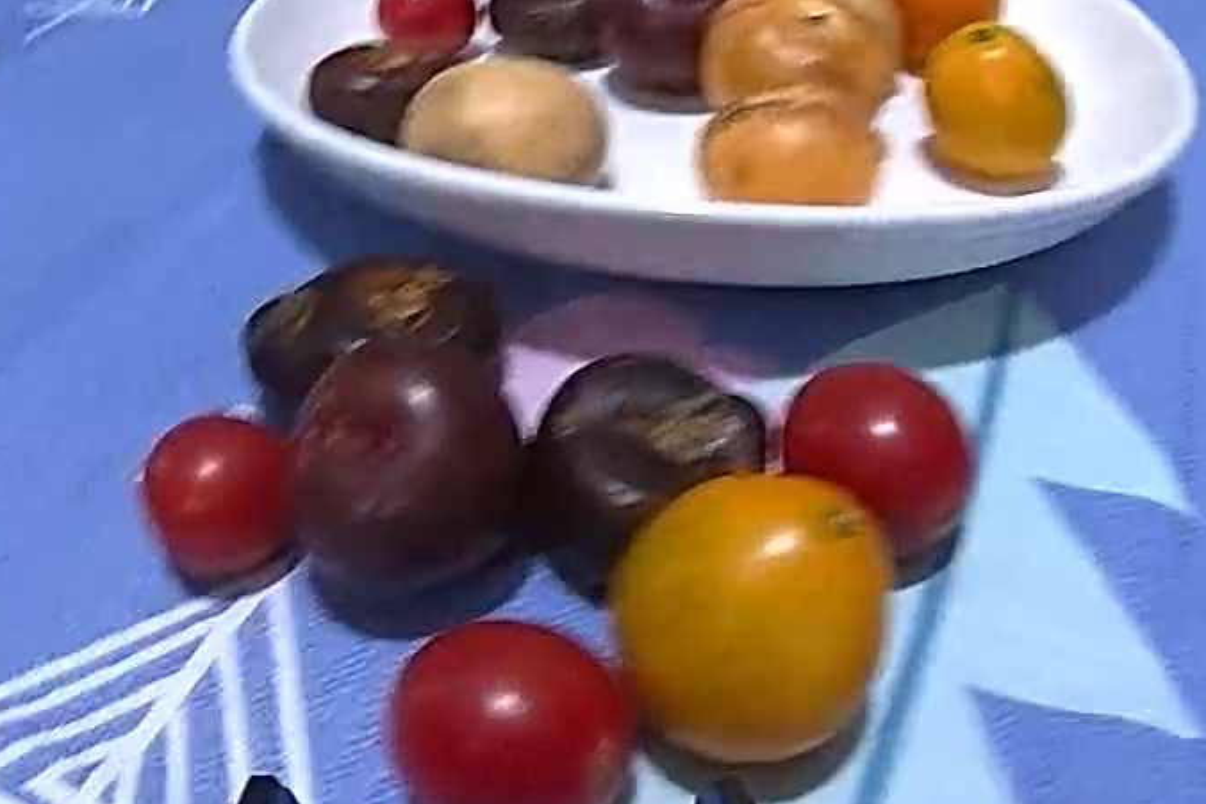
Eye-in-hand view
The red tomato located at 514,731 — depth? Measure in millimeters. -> about 129 mm
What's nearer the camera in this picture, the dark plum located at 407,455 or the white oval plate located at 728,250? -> the dark plum
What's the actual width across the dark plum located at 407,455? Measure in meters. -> about 0.034 m
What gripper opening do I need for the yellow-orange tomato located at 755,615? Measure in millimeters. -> about 36 mm
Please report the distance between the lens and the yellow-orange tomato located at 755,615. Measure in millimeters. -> about 130 mm
